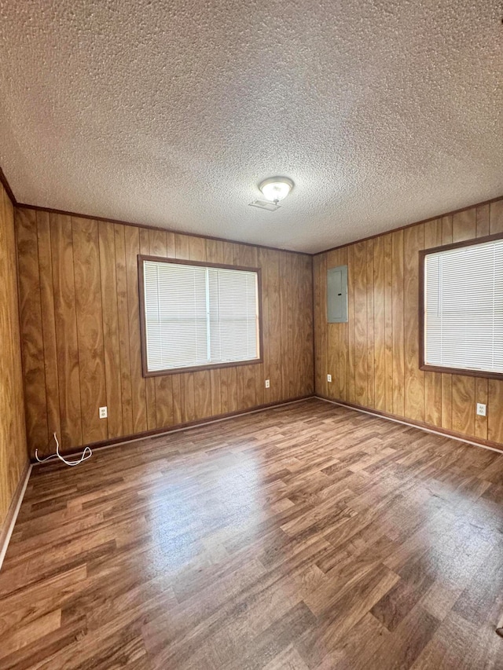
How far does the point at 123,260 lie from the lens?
9.92 ft

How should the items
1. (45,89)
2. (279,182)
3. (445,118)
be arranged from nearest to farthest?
(45,89)
(445,118)
(279,182)

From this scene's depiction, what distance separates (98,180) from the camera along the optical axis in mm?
2154

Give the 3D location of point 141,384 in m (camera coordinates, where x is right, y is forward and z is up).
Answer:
(-1.27, 3.16, -0.58)

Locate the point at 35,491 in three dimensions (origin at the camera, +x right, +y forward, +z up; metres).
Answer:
(-1.73, 2.18, -1.26)

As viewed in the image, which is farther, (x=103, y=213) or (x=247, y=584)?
(x=103, y=213)

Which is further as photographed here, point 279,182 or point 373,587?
point 279,182

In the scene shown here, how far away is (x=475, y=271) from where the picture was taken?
277 cm

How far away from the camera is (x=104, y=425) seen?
295 cm

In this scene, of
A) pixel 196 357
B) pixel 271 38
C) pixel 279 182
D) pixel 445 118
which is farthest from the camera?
pixel 196 357

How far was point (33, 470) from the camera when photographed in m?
2.50

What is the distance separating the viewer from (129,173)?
2059 mm

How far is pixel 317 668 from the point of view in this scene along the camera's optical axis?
1.02m

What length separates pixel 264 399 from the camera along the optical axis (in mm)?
4117

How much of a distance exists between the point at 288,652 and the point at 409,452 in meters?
2.12

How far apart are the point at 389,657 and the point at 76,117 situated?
2.88 metres

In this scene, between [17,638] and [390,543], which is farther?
[390,543]

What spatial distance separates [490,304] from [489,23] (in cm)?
235

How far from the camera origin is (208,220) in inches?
119

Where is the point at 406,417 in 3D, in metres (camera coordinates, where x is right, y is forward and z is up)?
(1.93, 3.37, -1.02)

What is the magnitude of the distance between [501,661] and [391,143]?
2.58 m

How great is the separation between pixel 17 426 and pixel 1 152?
6.54 feet

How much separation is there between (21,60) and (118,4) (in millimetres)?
533
